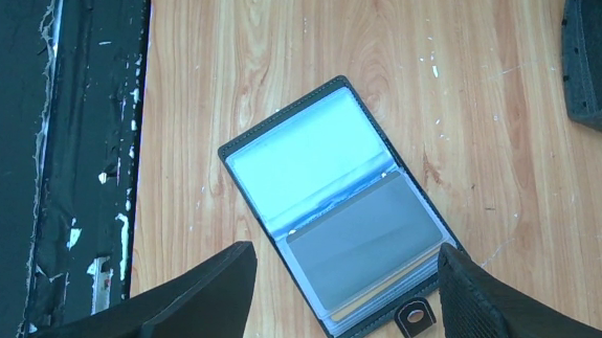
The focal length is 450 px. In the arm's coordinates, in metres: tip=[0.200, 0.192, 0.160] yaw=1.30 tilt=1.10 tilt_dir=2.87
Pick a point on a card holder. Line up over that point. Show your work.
Card holder: at (352, 223)
Where the gripper would land: (348, 275)
Offset right in the image ≈ 0.001 m
Offset up in the image ≈ 0.033 m
Image right, in the arm's axes = (cos(yaw), sin(yaw)) = (cos(1.30), sin(1.30)) = (0.267, 0.964)
Image up, in the arm's axes = (-sin(yaw), cos(yaw)) = (-0.964, 0.267)
Move = offset right × image right + offset up × image up = 0.001 × (0.267, 0.964) + 0.033 × (-0.964, 0.267) = (-0.032, 0.010) m
Goal = tip + move = (0.200, 0.192) + (-0.032, 0.010) = (0.168, 0.202) m
Length of the move = √((-0.032)² + 0.010²) = 0.034 m
Lined up before the move (within 0.02 m)? 0.034 ≥ 0.02, so no
